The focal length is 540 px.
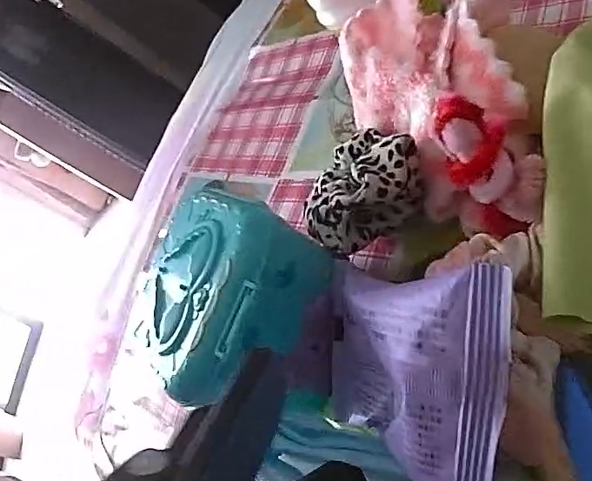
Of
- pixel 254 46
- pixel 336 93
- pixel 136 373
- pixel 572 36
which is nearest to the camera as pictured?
pixel 572 36

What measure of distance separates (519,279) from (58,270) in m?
2.411

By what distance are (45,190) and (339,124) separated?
2.092m

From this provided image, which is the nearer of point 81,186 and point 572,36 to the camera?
point 572,36

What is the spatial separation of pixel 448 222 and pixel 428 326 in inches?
4.40

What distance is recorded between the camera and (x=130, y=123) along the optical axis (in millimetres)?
786

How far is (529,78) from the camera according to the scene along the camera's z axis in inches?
7.39

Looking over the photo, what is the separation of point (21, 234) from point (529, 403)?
94.56 inches

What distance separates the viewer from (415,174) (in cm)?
20.2

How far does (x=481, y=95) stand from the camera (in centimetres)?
19.7

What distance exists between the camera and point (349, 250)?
20.6 centimetres

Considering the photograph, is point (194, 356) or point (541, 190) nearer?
point (541, 190)

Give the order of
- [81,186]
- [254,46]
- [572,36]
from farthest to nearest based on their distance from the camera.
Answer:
[81,186], [254,46], [572,36]

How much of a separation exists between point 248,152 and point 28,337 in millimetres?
2186

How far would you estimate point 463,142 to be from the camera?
0.164 meters

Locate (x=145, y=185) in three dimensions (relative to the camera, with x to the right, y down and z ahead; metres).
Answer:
(-0.157, -0.054, 0.537)

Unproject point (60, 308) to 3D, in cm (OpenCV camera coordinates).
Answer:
(-102.5, 29.1, 213.2)

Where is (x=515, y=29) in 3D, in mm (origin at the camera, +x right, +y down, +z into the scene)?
(89, -89, 197)

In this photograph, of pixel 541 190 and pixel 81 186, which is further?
pixel 81 186

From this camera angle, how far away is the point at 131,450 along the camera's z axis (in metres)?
0.359

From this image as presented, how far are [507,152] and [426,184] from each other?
48 mm

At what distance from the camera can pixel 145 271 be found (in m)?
0.443

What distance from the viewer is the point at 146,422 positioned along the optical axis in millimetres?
358
